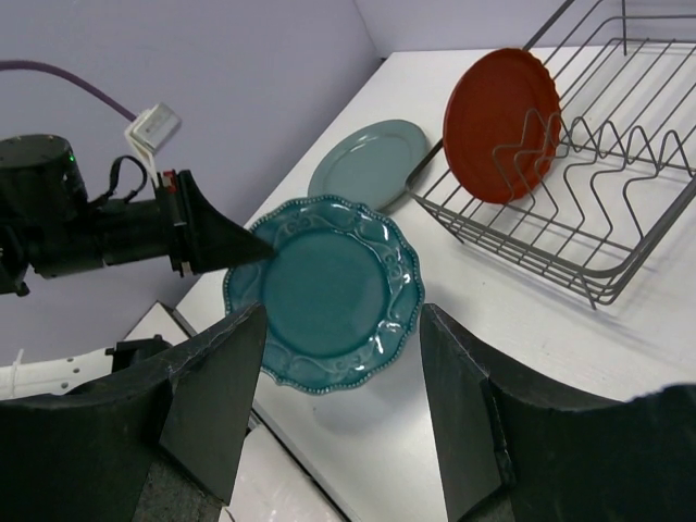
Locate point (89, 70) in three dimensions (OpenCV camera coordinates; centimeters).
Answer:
(-40.7, -28.5, 64.1)

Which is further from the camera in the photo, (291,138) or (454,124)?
(291,138)

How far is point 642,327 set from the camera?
38.6cm

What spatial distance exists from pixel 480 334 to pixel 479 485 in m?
0.40

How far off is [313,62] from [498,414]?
0.92 metres

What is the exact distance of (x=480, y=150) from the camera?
0.50m

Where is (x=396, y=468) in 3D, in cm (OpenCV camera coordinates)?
(3.9, 21.1, 42.7)

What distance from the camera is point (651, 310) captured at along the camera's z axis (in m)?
0.39

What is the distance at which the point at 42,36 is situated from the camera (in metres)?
0.60

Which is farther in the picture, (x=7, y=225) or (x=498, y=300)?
(x=498, y=300)

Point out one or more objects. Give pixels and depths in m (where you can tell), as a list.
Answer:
- pale grey-teal plate (370, 163): 0.721 m
- dark teal scalloped plate (326, 285): 0.450 m
- wire dish rack (609, 218)

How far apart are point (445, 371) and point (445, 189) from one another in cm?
53.2

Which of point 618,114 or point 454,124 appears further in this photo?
point 618,114

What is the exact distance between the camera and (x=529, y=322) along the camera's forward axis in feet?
1.45

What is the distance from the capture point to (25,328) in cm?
69.6

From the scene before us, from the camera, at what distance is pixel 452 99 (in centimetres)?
46.6

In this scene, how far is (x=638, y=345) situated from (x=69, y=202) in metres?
0.50

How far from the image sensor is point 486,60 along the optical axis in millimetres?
464
